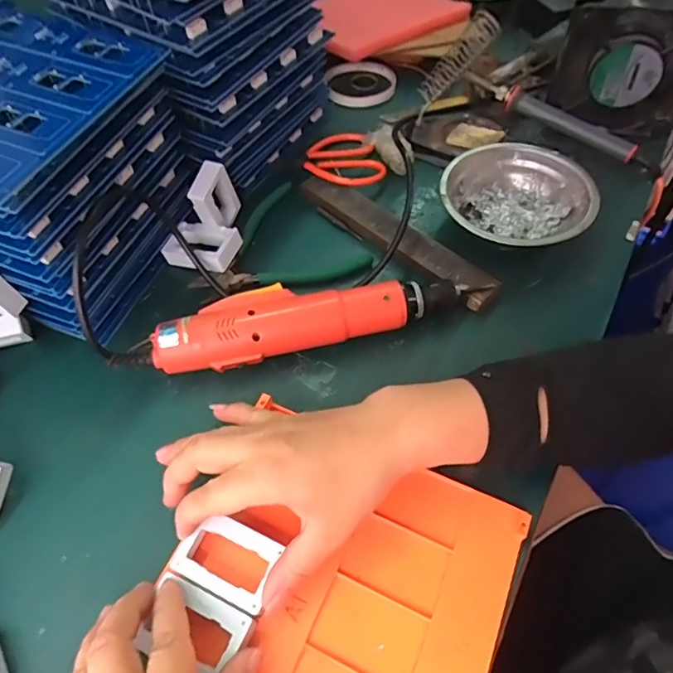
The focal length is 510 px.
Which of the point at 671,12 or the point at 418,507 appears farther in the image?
the point at 671,12

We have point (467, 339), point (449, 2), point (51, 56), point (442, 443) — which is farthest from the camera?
point (449, 2)

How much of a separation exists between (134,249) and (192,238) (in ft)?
0.200

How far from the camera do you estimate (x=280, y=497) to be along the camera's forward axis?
277 millimetres

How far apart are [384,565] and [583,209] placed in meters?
0.335

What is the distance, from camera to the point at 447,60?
23.64 inches

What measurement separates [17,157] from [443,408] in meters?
0.278

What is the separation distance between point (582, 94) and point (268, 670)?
57.4cm

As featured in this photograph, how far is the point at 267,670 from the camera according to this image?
28.2cm

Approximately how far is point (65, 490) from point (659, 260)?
33.22 inches

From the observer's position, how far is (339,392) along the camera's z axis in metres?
0.381

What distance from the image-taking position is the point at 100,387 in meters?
0.387

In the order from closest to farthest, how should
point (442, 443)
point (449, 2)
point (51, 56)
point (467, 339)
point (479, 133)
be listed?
1. point (442, 443)
2. point (51, 56)
3. point (467, 339)
4. point (479, 133)
5. point (449, 2)

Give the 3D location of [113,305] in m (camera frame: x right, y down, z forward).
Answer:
(-0.183, -0.026, 0.418)

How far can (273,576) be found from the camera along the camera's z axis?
284mm

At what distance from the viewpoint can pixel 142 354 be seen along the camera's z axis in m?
0.373

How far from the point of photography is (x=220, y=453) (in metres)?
0.295

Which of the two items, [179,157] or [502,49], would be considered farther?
[502,49]

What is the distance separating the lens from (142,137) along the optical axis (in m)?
0.376

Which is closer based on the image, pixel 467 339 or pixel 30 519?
pixel 30 519

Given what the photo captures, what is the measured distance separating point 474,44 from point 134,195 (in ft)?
1.459

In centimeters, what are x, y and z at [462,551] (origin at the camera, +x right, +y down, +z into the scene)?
(7.8, 13.2, 31.3)

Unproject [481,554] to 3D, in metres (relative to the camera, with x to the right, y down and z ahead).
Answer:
(0.088, 0.133, 0.310)
